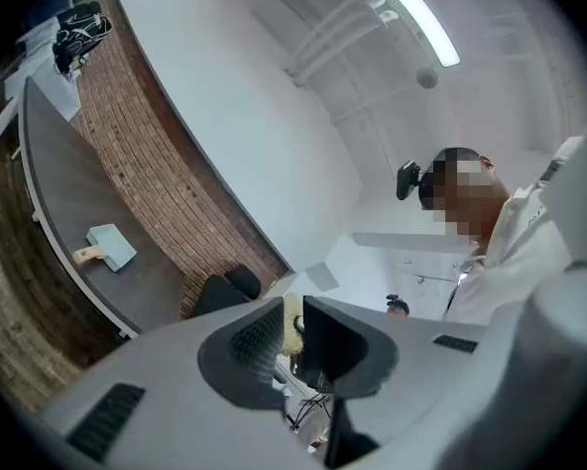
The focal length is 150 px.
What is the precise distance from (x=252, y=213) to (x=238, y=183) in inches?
9.91

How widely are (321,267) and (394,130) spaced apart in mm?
1779

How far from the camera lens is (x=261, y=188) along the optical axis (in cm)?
116.4

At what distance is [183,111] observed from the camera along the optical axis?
28.69 inches

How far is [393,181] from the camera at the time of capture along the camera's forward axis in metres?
1.783

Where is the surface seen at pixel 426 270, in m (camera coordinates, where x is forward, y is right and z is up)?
(2.273, 2.516, -0.702)

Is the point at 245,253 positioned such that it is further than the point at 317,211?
No

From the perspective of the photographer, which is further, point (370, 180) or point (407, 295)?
point (407, 295)

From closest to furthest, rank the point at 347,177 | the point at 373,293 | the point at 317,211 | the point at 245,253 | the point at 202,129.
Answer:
the point at 202,129 → the point at 245,253 → the point at 317,211 → the point at 347,177 → the point at 373,293

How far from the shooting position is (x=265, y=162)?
1.163m

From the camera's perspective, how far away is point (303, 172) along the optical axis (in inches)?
55.94

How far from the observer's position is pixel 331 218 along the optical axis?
5.547ft

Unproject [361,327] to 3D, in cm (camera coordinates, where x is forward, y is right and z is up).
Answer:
(6.5, 3.4, -4.7)

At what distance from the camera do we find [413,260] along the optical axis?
7.694 feet

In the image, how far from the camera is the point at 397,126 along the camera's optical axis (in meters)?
1.277

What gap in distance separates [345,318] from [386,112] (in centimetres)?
211.3

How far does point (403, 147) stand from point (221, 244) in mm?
2228

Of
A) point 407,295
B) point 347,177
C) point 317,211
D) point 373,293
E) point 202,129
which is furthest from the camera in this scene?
point 407,295

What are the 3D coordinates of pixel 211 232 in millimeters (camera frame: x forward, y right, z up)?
(1078, -634, 14)

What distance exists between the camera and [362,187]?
6.961 feet

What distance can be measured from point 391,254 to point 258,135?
293.3 centimetres

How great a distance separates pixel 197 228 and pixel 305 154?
1.232 metres

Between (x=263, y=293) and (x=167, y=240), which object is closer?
(x=167, y=240)
